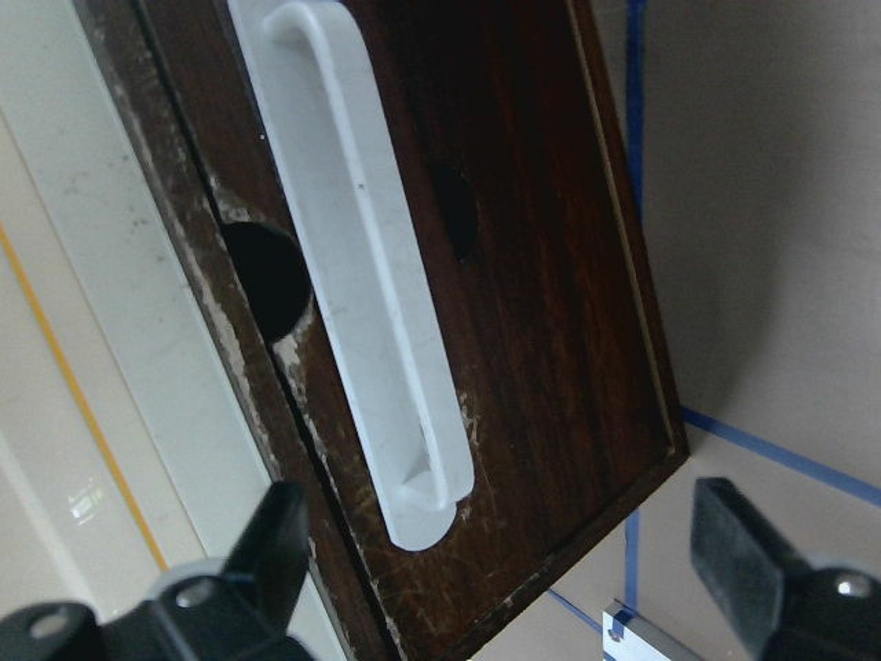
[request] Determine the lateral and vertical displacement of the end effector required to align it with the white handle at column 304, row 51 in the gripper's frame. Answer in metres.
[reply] left: 0.057 m / up: 0.112 m
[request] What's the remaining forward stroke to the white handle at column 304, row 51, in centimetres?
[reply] 5.7 cm
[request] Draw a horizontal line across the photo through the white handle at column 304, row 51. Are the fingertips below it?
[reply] yes
